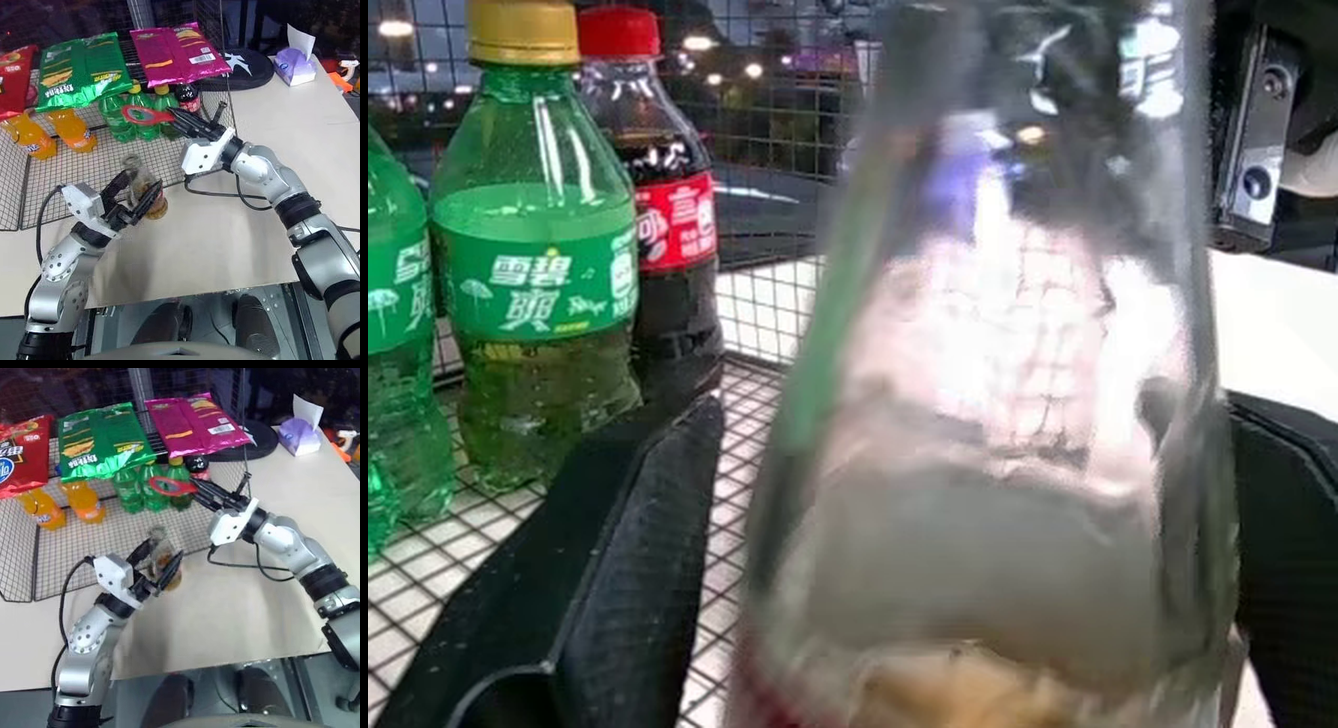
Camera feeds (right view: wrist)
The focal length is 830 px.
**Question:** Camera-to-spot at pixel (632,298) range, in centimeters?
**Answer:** 28.8

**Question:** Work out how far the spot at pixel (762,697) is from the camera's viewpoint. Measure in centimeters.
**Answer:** 7.0

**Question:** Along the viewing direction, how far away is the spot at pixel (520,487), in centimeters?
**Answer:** 29.8

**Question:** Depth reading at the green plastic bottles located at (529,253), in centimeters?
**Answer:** 25.1

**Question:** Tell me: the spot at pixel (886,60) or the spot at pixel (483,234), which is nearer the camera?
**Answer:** spot at pixel (886,60)

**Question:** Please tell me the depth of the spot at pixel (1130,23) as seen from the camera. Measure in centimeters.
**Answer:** 6.7

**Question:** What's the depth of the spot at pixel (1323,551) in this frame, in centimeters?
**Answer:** 6.7

